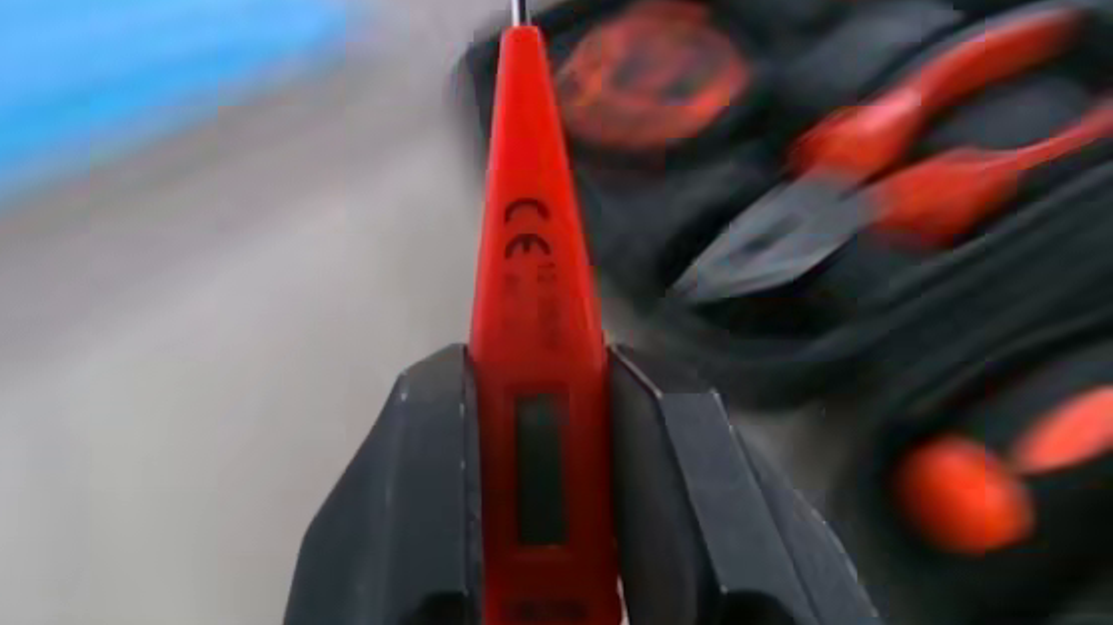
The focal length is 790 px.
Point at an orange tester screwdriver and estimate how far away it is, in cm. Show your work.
Location: (536, 370)
Endpoints: (475, 382), (607, 378)
Size in the image = √((607 − 475)² + (382 − 378)²) = 132 px
True size ≈ 1.5 cm
Distance = focal length × true size ÷ size in the image = 790 × 1.5 ÷ 132 = 9.0 cm
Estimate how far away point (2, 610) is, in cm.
15.4
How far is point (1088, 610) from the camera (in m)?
0.123
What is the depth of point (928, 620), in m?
0.132
